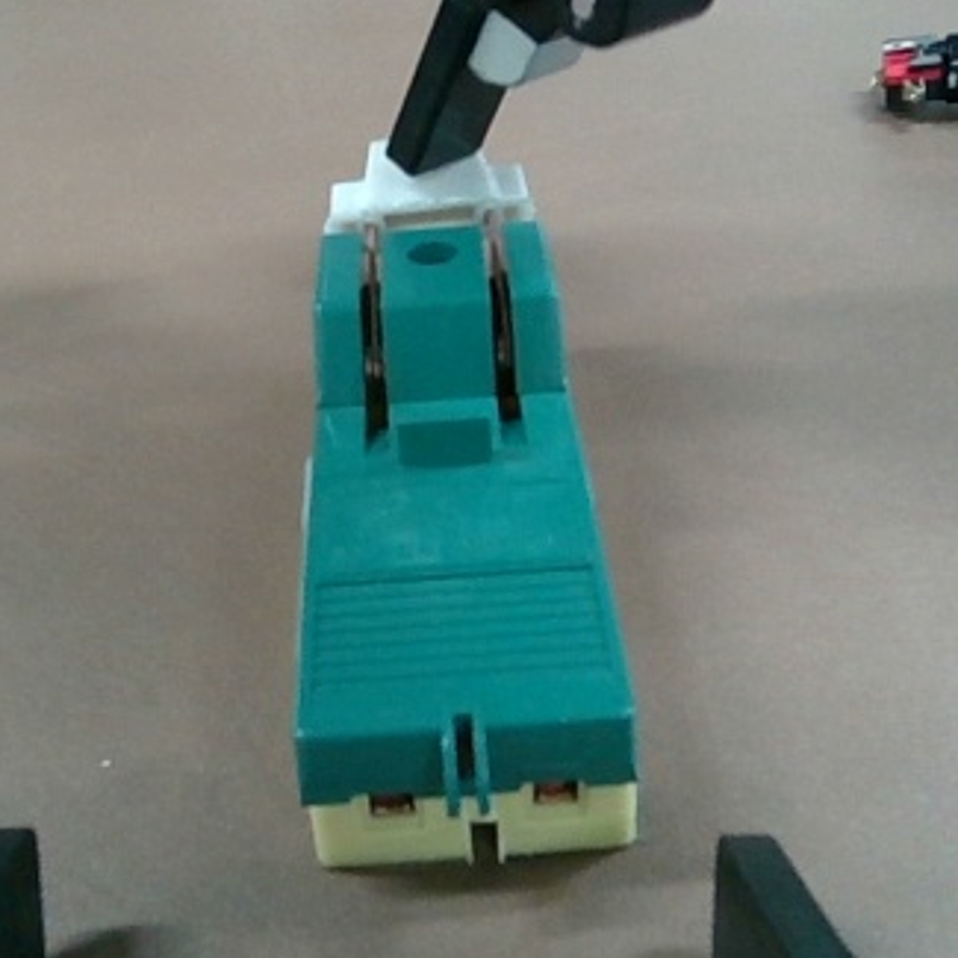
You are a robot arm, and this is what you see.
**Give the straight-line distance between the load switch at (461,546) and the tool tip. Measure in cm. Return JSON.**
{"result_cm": 5}

